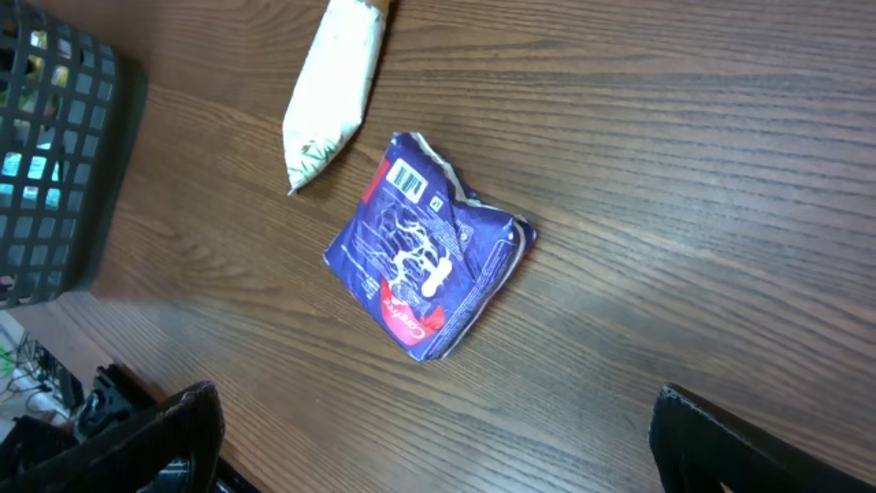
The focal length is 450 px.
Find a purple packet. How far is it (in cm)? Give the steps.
Pixel: (427, 251)
Edges: (361, 201), (487, 303)
Apparent size = √((487 − 361)² + (303 − 201)²) = 162 px
Actual size ≈ 12.1 cm
Depth = focal length × actual size / apparent size = 450 × 12.1 / 162 = 33.6 cm
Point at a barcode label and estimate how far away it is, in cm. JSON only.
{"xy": [403, 177], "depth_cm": 32.4}
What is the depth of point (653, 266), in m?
0.302
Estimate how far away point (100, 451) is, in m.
0.064
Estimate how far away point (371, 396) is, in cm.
39.9
